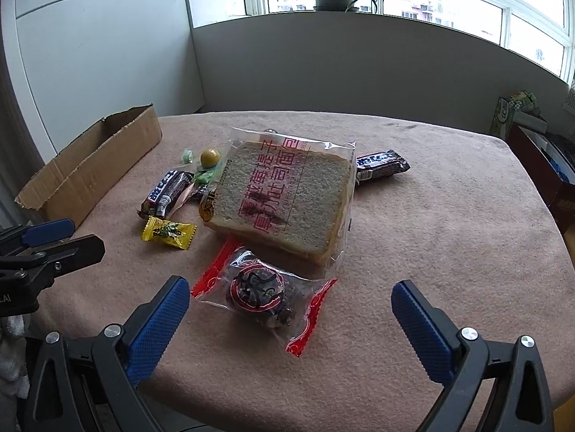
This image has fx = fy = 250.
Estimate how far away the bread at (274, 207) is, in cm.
18.2
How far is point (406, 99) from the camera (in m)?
0.692
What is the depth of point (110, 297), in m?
0.162
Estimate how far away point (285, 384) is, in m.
0.119
